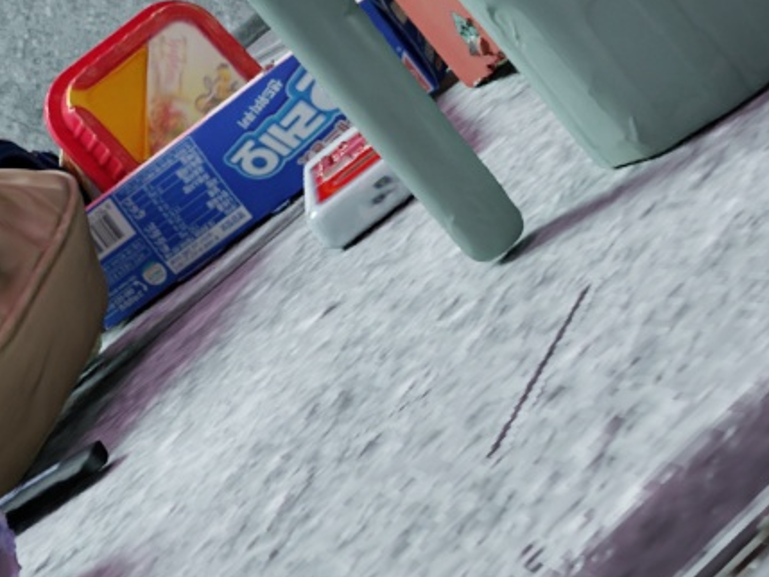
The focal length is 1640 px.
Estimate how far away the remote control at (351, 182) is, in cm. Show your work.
Edges: (311, 227), (388, 165)
Physical size parallel to the image plane ≈ 3.8 cm
Apparent size = √((388 − 311)² + (227 − 165)²) = 99 px
Distance = focal length × physical size ÷ apparent size = 1640 × 3.8 ÷ 99 = 62.9 cm
